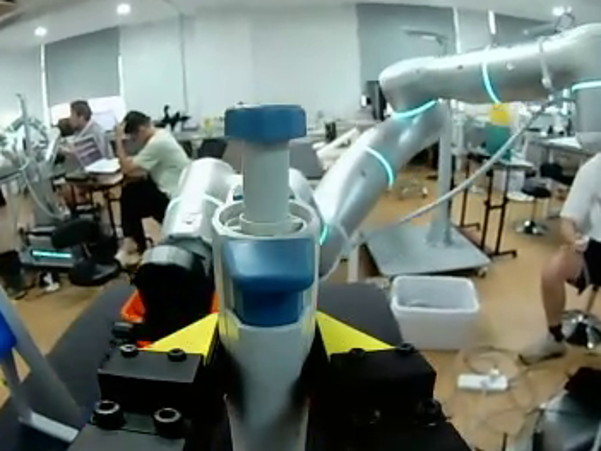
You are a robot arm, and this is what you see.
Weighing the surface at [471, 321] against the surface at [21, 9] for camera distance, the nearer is the surface at [471, 321].
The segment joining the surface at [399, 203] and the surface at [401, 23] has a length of 9.9 feet.
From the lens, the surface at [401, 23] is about 15.8 feet away.
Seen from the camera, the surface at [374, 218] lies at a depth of 11.3 feet.
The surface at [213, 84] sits 16.3 feet from the camera.
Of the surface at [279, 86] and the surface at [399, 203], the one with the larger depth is the surface at [279, 86].
